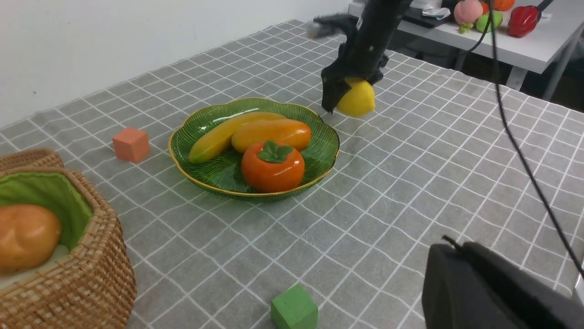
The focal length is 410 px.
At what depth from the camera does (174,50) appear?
0.86 m

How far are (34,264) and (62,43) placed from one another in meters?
0.45

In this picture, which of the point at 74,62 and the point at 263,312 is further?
the point at 74,62

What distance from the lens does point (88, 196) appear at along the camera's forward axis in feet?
1.24

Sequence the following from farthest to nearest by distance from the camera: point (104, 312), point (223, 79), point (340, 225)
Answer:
point (223, 79) > point (340, 225) > point (104, 312)

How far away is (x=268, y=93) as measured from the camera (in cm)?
79.6

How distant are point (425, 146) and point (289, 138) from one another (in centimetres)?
23.6

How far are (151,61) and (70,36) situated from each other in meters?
0.17

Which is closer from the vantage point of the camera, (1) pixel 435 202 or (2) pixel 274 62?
(1) pixel 435 202

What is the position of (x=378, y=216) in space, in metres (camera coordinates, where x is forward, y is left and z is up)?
(0.547, -0.110, -0.063)

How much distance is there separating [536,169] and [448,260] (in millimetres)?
644

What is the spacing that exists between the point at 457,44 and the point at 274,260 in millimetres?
915

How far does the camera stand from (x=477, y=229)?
538 millimetres

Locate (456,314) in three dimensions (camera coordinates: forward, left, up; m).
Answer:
(0.085, -0.033, -0.030)

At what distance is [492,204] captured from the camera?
0.58m

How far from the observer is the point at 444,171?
630mm

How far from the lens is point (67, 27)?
0.67 m

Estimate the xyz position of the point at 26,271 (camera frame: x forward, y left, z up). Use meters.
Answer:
(0.374, 0.243, -0.092)

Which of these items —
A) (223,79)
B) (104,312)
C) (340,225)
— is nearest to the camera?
(104,312)

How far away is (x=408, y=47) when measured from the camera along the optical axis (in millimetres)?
1281

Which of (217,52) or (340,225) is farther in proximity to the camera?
(217,52)

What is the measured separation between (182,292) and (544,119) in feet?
2.33

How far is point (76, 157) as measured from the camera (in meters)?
0.61
